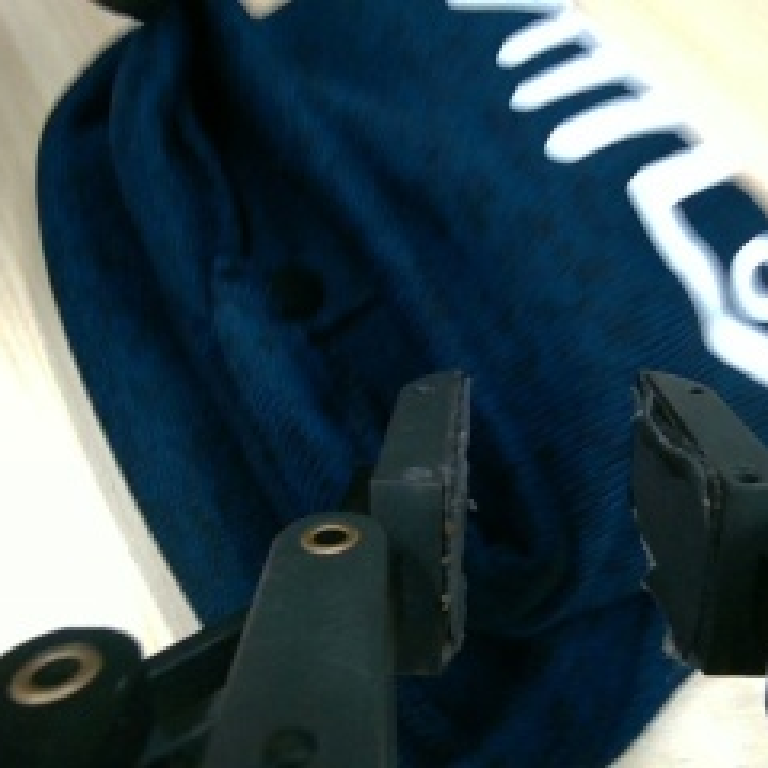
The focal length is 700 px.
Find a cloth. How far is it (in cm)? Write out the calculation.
Position in the image: (379, 193)
Endpoints: (178, 573), (670, 112)
Size in pixels = √((670 − 178)² + (573 − 112)²) = 674 px
Actual size ≈ 15.0 cm
Depth = focal length × actual size / size in pixels = 700 × 15.0 / 674 = 15.6 cm
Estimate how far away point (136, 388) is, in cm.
15.5
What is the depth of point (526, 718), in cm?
12.1
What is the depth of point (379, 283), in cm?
13.6
